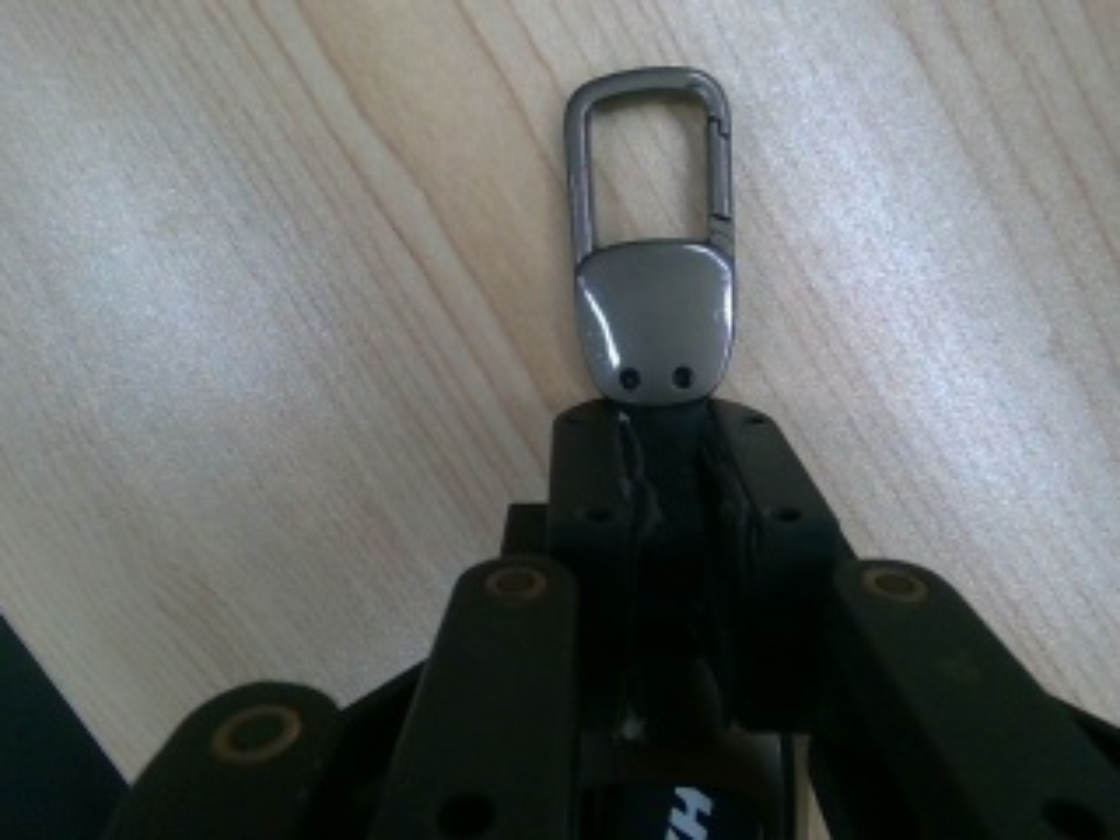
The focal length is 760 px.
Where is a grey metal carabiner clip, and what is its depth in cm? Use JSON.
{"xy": [652, 285], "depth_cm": 8.8}
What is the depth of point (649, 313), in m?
0.09
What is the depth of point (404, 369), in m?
0.11
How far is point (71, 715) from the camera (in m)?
0.12
